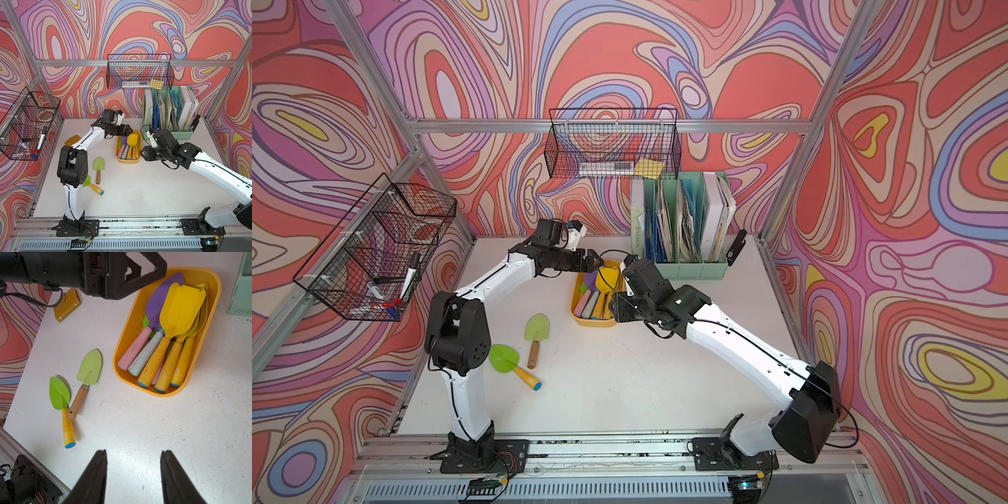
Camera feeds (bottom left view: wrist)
Prompt: In the actual world, the bright-green shovel @ (x=59, y=393) is how far from the pale-green shovel @ (x=90, y=367), in millimeters? Use a full sentence.
Response: Going straight from the bright-green shovel @ (x=59, y=393) to the pale-green shovel @ (x=90, y=367) covers 127 mm.

Prompt: the bright-green shovel @ (x=59, y=393) further than 800 mm from cam
Response: No.

Prompt: From where the camera sits, does the point at (x=251, y=361) lie nearer than the point at (x=60, y=416)?
Response: Yes.

Prompt: Can you tell how far the pale-green shovel @ (x=90, y=367) is from the camera, in millimeters? Use a full sentence.
Response: The z-distance from the camera to the pale-green shovel @ (x=90, y=367) is 423 mm.

Prompt: The point at (x=235, y=493) and the point at (x=86, y=395): which one is nearer to the camera? Use a full sentence.
Response: When the point at (x=235, y=493) and the point at (x=86, y=395) are compared by distance to the camera, the closer is the point at (x=235, y=493).

Prompt: Quick check: how far is the point at (x=251, y=361) from the point at (x=95, y=321), in millimeters? Use a full sentence.
Response: The distance from the point at (x=251, y=361) to the point at (x=95, y=321) is 413 mm.

Prompt: is the point at (x=193, y=455) behind the point at (x=95, y=321) depth-wise
Response: No.

